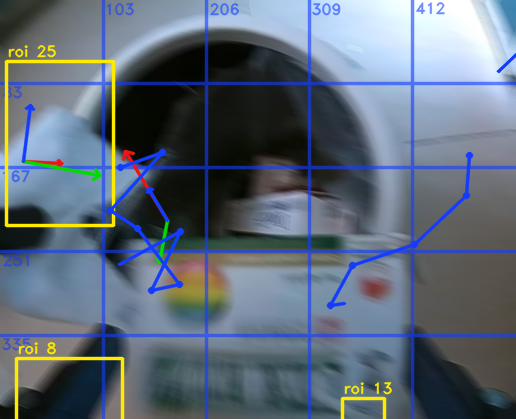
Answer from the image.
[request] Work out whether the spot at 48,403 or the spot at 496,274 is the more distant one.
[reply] the spot at 496,274
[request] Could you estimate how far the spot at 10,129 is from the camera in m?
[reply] 0.536 meters
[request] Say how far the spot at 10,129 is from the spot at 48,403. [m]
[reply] 0.714 meters
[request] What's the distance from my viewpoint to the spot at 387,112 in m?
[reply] 0.358 meters
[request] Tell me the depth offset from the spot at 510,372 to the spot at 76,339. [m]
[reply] 0.187 meters
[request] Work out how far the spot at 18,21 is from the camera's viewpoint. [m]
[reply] 0.536 meters
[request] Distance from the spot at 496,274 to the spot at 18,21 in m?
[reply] 1.071 meters
